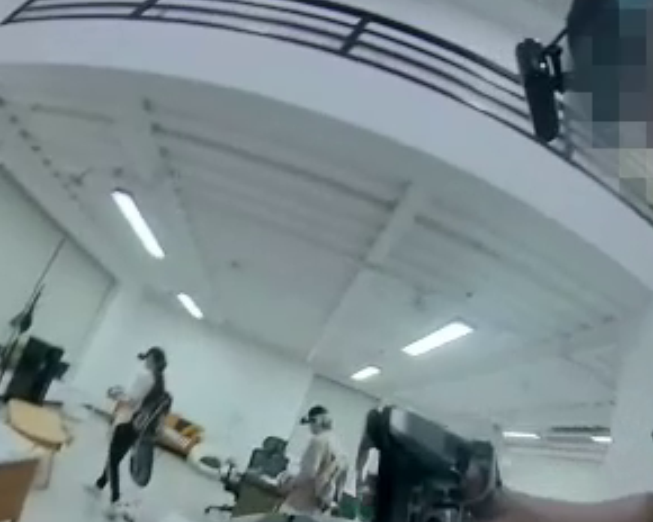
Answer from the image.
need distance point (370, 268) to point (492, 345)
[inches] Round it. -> Roughly 68 inches.
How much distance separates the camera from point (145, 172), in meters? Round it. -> Roughly 2.55 meters.
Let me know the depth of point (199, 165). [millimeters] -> Roughly 2592 millimeters.
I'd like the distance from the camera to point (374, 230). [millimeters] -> Roughly 2562 millimeters.
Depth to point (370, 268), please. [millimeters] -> Roughly 2657 millimeters.
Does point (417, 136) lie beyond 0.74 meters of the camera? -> Yes.
